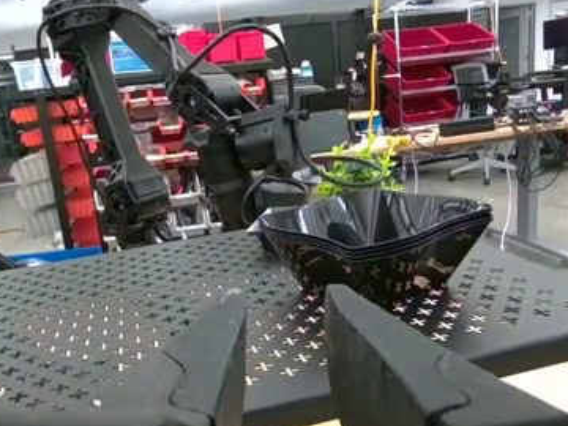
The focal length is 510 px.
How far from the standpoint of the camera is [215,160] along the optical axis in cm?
59.8

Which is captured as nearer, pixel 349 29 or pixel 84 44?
pixel 84 44

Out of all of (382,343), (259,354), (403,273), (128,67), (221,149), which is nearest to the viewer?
(382,343)

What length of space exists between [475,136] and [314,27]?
2499 mm

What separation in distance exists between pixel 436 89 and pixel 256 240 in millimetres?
3660

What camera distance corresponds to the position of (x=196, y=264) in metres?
0.319

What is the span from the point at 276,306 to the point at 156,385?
19.5 cm

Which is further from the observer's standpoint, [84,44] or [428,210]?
[84,44]

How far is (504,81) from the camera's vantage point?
350.0 cm

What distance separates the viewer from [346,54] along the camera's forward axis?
4.764 meters

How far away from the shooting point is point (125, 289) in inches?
11.30

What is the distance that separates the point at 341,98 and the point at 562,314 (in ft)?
7.843

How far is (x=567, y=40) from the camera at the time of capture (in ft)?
14.518

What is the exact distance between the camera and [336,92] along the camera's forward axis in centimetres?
253.5

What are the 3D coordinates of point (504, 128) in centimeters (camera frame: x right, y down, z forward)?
(109.8, -42.5, 270.0)

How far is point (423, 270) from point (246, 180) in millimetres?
384

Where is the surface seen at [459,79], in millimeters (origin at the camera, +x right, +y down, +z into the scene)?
(1197, -918, 3664)

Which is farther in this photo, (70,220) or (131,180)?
(70,220)

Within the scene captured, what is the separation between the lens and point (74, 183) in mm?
2508

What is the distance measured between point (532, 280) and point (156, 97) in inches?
84.81

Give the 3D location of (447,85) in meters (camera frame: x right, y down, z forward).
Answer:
(1.153, -0.909, 3.799)

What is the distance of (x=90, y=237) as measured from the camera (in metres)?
2.592

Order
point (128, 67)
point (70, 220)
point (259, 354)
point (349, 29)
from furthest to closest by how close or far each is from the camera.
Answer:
point (349, 29)
point (70, 220)
point (128, 67)
point (259, 354)
